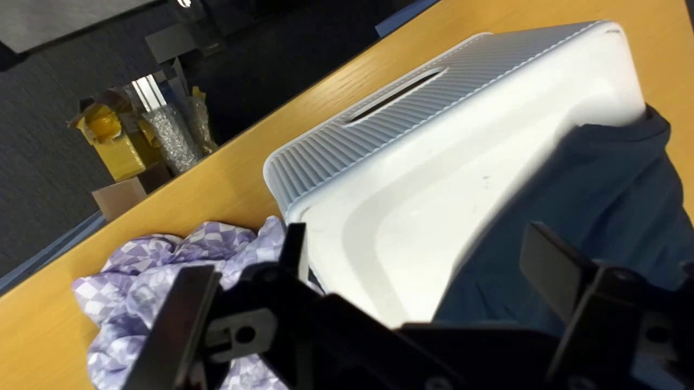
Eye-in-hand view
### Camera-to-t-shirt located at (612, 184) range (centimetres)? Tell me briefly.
About 30.4 cm.

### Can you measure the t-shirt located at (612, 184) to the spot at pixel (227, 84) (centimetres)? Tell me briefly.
Straight line: 97.7 cm.

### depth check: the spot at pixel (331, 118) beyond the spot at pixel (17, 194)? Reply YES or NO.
NO.

